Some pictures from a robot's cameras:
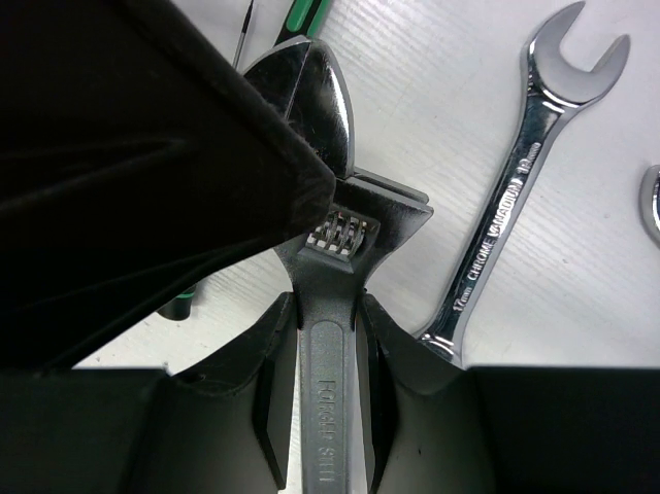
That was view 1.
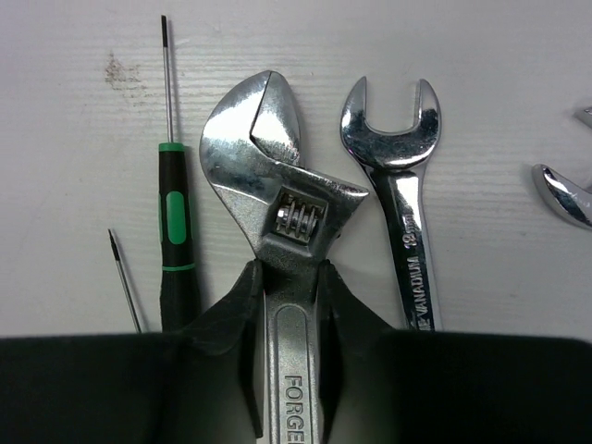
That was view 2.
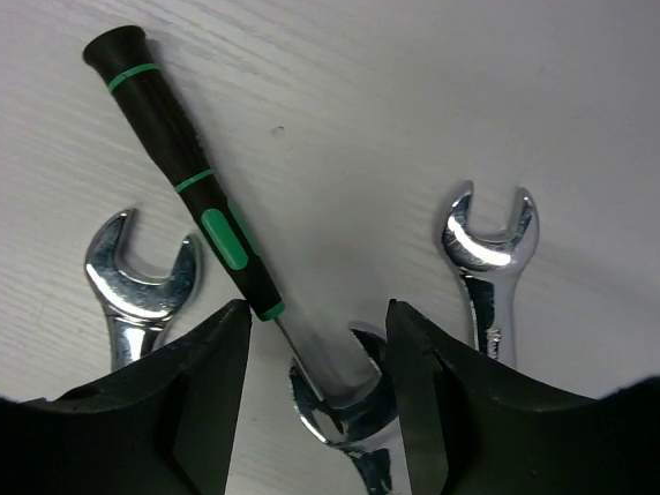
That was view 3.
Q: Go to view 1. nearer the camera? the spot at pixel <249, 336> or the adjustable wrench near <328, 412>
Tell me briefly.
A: the spot at pixel <249, 336>
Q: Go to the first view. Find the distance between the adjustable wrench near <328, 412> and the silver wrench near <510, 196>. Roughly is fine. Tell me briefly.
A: Best guess: 12 cm.
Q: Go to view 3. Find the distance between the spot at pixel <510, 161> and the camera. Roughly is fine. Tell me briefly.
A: About 15 cm from the camera.
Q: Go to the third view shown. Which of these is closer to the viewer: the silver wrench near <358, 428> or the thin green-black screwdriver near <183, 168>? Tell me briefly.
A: It looks like the thin green-black screwdriver is nearer.
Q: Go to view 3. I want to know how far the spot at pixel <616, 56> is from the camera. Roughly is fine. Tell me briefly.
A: 14 cm, roughly.
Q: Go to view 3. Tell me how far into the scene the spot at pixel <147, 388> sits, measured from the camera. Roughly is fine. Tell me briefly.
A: 8 cm from the camera.
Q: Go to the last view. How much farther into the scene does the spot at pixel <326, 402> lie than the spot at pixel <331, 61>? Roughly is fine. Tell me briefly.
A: That's about 2 cm.
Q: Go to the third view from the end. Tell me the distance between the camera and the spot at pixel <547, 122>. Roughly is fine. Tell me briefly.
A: Approximately 17 cm.
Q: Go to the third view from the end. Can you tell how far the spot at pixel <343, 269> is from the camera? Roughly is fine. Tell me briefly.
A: I'd say 13 cm.
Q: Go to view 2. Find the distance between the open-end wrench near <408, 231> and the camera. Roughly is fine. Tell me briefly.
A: Looks like 14 cm.
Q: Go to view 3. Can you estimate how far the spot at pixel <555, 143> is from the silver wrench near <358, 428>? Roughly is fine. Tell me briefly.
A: Estimated: 12 cm.
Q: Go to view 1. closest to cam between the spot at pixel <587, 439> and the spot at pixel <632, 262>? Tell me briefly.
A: The spot at pixel <587, 439>, by the look of it.
